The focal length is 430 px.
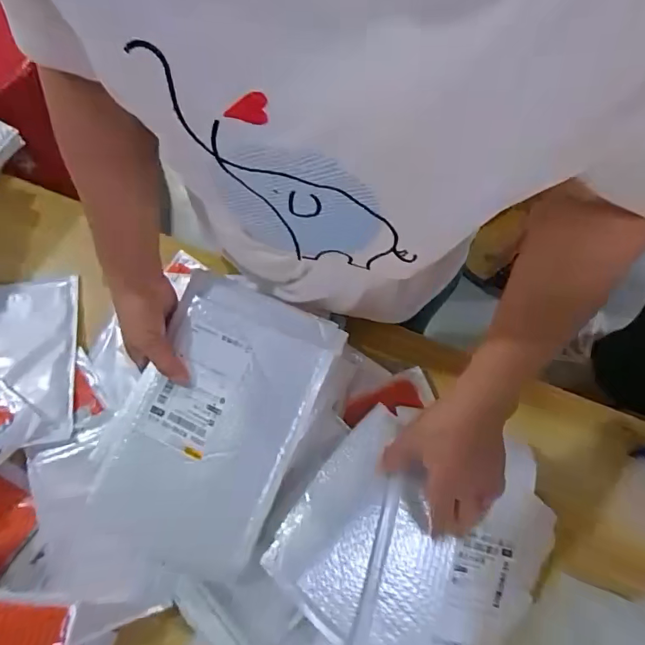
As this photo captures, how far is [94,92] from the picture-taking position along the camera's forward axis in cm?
37.5

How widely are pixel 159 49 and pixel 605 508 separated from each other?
2.133ft

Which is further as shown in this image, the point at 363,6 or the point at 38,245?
the point at 38,245

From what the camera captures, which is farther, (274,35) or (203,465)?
(203,465)

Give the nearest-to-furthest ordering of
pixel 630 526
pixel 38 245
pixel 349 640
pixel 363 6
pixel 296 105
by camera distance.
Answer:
pixel 363 6, pixel 296 105, pixel 349 640, pixel 630 526, pixel 38 245

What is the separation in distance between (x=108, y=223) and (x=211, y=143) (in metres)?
0.239

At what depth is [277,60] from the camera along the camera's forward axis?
0.189m

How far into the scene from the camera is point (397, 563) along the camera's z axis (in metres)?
0.427

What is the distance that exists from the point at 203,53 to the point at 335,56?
0.059m

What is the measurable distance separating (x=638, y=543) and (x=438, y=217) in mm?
503

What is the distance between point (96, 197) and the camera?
1.322 ft

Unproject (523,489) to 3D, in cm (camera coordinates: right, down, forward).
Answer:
(22.2, 18.5, 47.8)

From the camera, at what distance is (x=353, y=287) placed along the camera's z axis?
1.308 feet

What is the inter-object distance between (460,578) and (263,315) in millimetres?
339

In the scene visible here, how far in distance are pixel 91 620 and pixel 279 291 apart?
396 millimetres

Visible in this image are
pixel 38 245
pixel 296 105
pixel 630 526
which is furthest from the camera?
pixel 38 245

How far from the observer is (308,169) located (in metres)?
0.233

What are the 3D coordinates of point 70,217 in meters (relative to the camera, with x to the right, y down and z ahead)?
(-0.384, -0.160, 0.659)

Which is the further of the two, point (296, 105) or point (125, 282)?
point (125, 282)

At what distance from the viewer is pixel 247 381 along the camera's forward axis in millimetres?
451

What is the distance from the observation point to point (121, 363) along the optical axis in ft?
1.828

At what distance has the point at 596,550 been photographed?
0.535 meters

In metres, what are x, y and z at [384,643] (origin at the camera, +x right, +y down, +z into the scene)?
(0.060, 0.307, 0.413)
